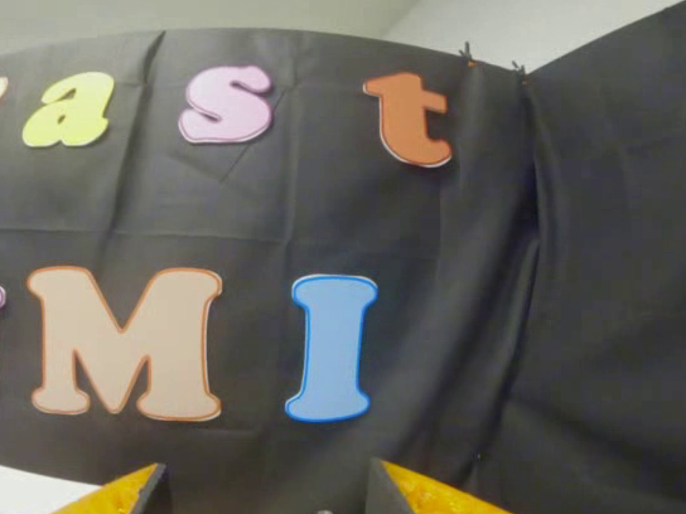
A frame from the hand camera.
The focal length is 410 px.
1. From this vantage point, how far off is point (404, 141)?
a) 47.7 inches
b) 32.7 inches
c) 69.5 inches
b
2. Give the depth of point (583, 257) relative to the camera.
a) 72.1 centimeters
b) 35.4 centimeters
a
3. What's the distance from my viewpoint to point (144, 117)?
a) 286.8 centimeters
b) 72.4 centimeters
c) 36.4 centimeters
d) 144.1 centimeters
b
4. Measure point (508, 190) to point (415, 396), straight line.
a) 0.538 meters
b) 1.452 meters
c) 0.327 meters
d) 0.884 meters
a
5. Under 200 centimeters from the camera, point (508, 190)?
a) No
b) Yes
b
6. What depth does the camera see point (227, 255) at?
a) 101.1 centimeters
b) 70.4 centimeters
b
